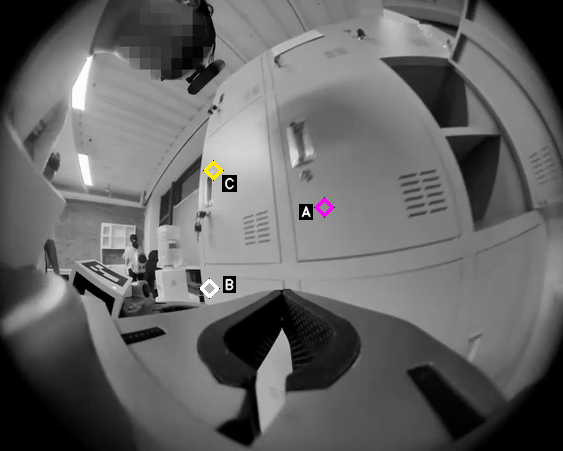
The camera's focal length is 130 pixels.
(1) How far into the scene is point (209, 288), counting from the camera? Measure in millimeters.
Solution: 343 mm
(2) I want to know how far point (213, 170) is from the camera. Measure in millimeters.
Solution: 377 mm
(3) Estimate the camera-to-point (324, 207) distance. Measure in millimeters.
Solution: 211 mm
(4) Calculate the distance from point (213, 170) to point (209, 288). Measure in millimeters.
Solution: 362 mm
